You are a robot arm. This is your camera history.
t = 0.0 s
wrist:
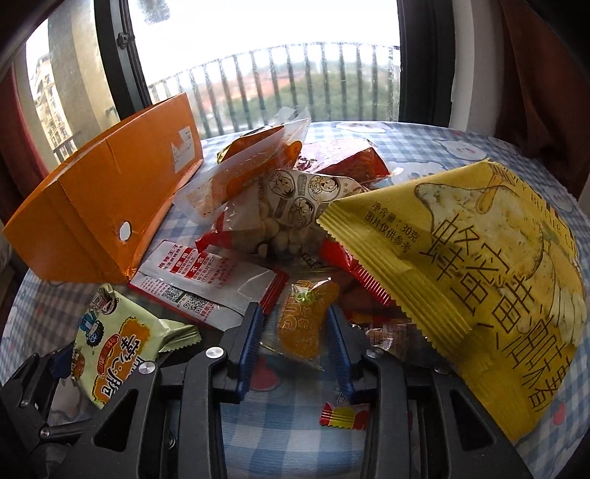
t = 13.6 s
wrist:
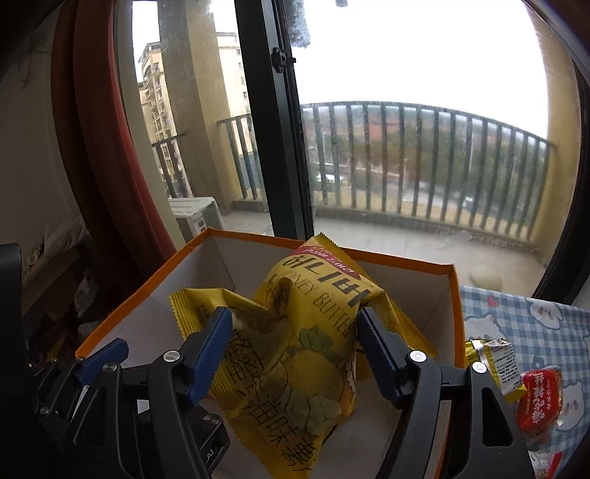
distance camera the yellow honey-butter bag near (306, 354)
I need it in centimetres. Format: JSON {"estimate_cm": 11.3}
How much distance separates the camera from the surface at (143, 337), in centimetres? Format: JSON {"estimate_cm": 20.1}
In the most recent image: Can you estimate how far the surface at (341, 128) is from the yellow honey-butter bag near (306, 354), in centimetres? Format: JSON {"estimate_cm": 46.7}
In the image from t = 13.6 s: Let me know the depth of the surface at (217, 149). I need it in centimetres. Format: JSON {"estimate_cm": 210.4}
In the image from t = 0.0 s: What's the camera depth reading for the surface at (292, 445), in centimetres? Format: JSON {"estimate_cm": 8.1}
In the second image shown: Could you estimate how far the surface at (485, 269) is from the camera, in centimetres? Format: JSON {"estimate_cm": 43.4}
